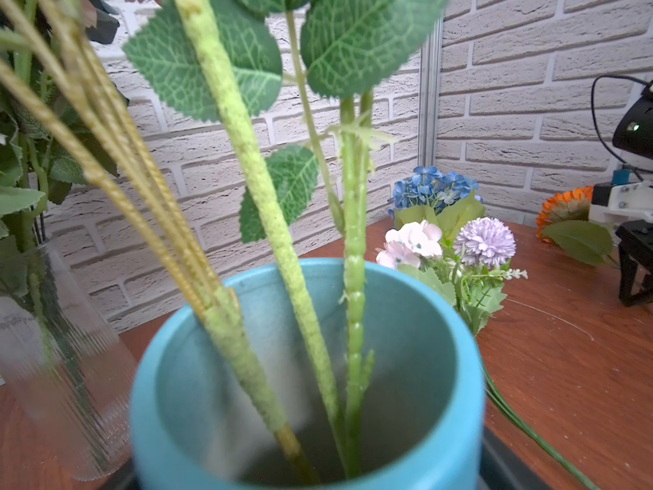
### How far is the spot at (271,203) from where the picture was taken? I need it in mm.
72 millimetres from the camera.

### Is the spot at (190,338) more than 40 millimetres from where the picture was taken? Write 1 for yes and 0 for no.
1

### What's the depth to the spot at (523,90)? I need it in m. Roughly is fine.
0.54 metres or so.

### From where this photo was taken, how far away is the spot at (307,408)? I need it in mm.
The spot at (307,408) sits about 110 millimetres away.

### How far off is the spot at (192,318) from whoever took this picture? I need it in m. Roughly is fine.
About 0.08 metres.

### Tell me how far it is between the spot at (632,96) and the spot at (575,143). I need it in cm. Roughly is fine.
My estimate is 8 centimetres.

